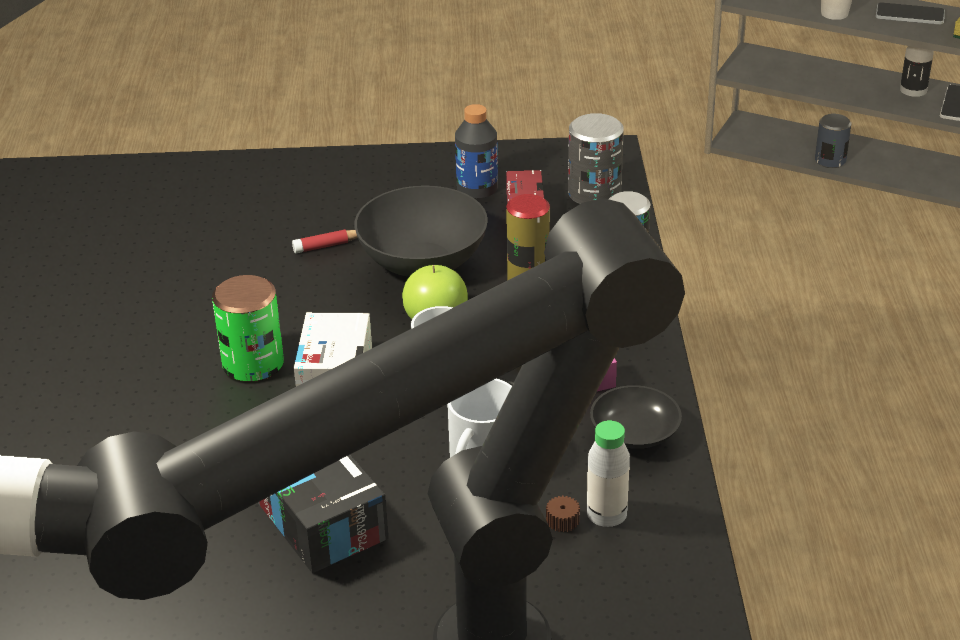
- relative depth the spot at pixel (778, 73) wrt the bowl located at (421, 228): 5.3 ft
- relative depth the spot at pixel (398, 176) wrt the bottle located at (608, 476): 2.0 ft
- relative depth the spot at pixel (498, 154) wrt the spot at pixel (389, 488): 1.8 ft
- relative depth the spot at pixel (602, 446) wrt the spot at pixel (497, 335): 1.2 ft
